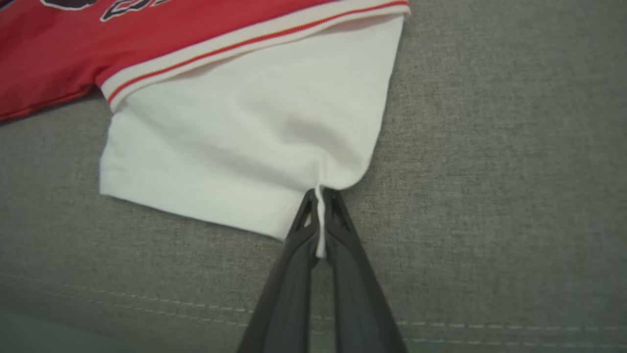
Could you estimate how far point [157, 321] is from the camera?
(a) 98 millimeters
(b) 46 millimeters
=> a
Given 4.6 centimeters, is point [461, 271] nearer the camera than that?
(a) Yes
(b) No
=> b
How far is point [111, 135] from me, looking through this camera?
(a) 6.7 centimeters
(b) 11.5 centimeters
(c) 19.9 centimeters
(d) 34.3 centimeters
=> b
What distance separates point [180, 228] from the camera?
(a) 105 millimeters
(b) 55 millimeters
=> a
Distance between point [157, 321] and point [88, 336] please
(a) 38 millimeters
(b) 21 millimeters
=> a
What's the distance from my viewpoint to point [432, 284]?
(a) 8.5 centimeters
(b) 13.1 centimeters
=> a
